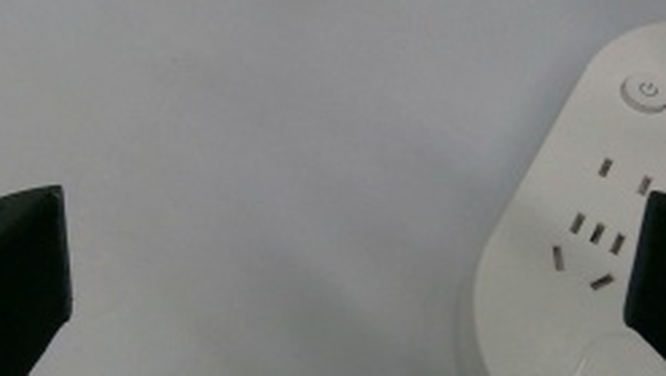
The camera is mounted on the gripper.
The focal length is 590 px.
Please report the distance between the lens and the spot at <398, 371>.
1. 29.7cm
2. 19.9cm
2
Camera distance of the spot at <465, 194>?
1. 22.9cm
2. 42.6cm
1
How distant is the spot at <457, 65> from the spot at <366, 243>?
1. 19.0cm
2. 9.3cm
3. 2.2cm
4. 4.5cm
2
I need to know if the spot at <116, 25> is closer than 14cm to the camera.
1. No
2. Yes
1
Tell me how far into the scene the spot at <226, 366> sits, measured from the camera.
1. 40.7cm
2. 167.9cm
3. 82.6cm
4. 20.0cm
4
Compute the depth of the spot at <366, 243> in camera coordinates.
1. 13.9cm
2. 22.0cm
2
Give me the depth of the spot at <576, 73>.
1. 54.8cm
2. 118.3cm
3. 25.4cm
3
